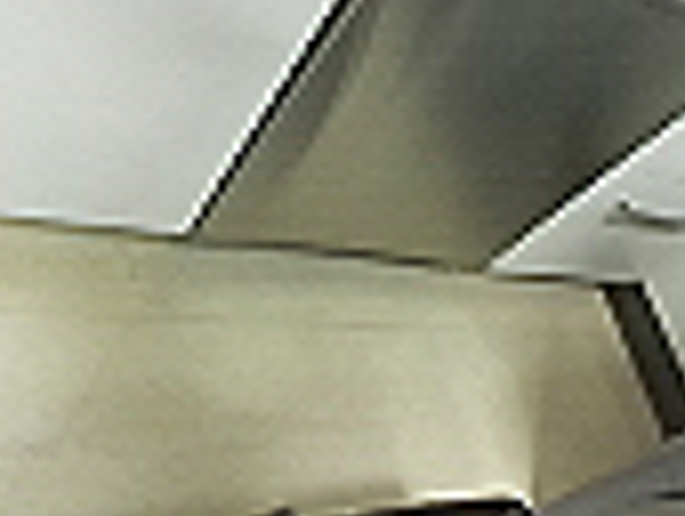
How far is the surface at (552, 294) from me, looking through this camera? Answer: 65.8 inches
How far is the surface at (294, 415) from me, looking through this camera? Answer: 46.7 inches
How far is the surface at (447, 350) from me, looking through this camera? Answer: 55.9 inches
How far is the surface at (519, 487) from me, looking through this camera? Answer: 52.5 inches
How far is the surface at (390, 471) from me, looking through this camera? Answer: 48.1 inches
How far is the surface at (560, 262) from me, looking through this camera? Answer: 59.7 inches
